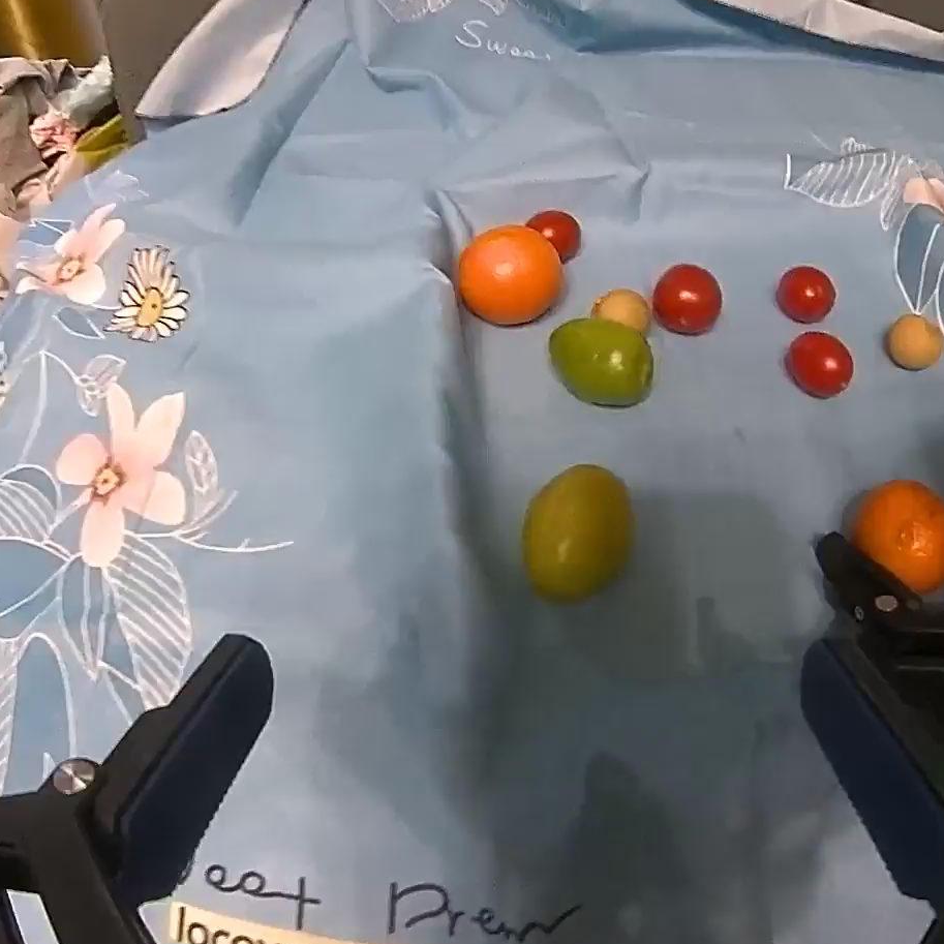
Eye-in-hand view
Would a 60 millimetres slot accommodate the green fruit at (579, 519) widthwise? True or false? -> true
Estimate depth: the blue cloth. In millimeters, please. Say it as you would aloud. -> two hundred fifty-six millimetres
Quick check: how far is the green fruit at (579, 519) from the blue cloth at (240, 398), in millimeters? Say it as you would aloud. -> one hundred sixty-five millimetres
